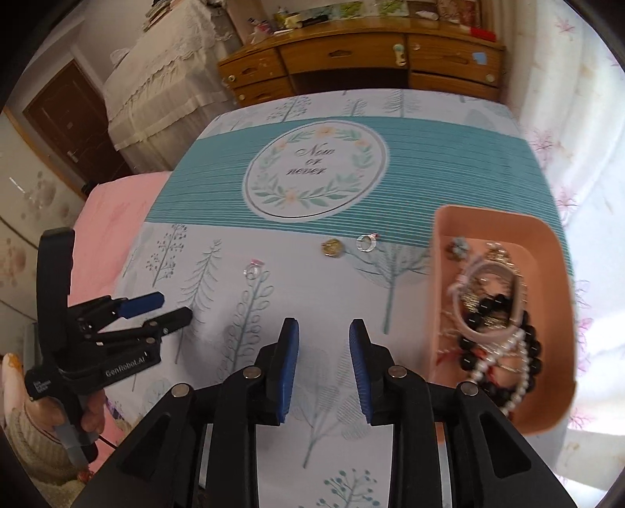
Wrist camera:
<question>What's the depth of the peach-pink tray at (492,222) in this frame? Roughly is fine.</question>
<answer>17 cm</answer>
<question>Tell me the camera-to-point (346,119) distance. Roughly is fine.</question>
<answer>33 cm</answer>
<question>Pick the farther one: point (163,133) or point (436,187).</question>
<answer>point (163,133)</answer>
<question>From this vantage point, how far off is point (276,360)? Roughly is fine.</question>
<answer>9 cm</answer>
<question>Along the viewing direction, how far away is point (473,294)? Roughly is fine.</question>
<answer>17 cm</answer>
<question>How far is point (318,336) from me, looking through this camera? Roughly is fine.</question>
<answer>20 cm</answer>
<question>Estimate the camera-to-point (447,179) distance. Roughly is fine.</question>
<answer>24 cm</answer>
